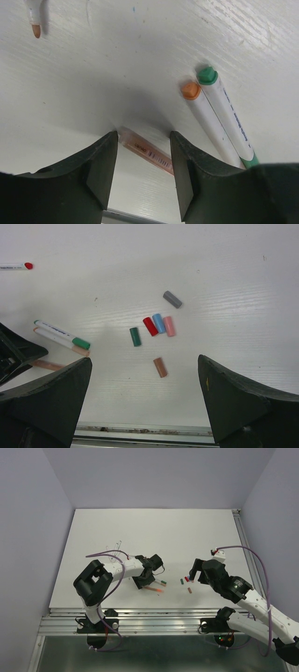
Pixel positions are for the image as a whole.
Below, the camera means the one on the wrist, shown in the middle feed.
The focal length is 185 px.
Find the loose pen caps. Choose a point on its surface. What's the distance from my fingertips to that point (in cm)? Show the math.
Where the fingertips would meet: pixel (143, 361), depth ~ 14.9 cm
Loose pen caps: pixel (159, 324), depth ~ 28.6 cm
Forward = object depth - fingertip depth = 28.6 - 14.9 = 13.7 cm
Right of the fingertips ~ 1.9 cm
Down from the fingertips ~ -3.9 cm
Distance = sqrt(forward**2 + right**2 + down**2) = sqrt(13.7**2 + 1.9**2 + (-3.9)**2) = 14.4 cm
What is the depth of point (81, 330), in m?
0.330
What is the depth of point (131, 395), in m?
0.308
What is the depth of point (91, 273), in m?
0.325
